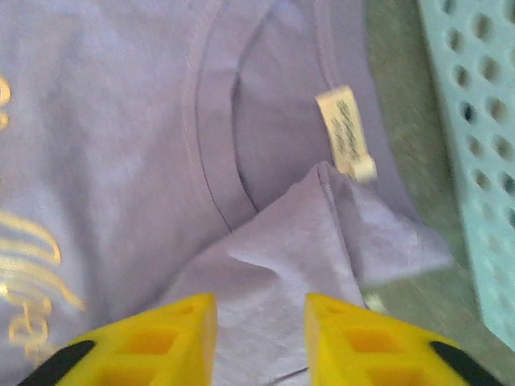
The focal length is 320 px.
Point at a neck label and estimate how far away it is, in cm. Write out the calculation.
Pixel: (346, 129)
Opposite edges: (330, 141), (363, 131)
Size in pixels = sqrt((363 - 330)^2 + (141 - 131)^2) = 34 px
Actual size: about 1.7 cm
Depth = focal length * actual size / size in pixels = 320 * 1.7 / 34 = 16.0 cm
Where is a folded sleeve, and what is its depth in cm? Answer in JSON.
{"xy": [298, 242], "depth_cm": 13.6}
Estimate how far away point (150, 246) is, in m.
0.159
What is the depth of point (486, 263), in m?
0.151
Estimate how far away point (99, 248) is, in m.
0.158
